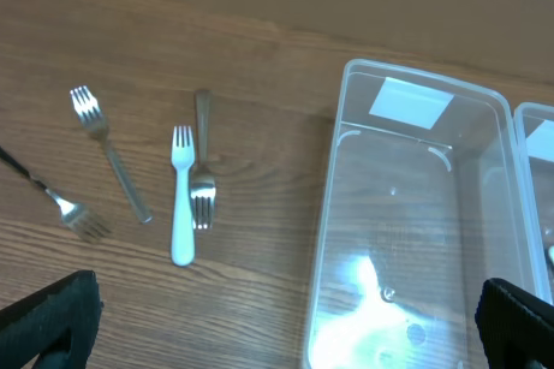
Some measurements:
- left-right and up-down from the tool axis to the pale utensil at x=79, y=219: Left by 210 mm and down by 156 mm.
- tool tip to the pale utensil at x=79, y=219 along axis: 247 mm.
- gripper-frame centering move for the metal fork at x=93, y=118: Left by 228 mm and down by 88 mm.
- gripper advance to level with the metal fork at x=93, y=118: 349 mm.
